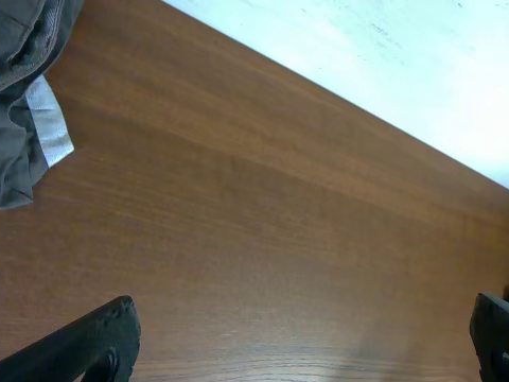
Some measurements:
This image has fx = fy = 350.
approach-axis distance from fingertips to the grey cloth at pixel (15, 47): 0.216 metres.
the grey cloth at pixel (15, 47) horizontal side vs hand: Left.
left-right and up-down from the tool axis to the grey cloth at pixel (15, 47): Left: 0.227 metres; up: 0.057 metres.
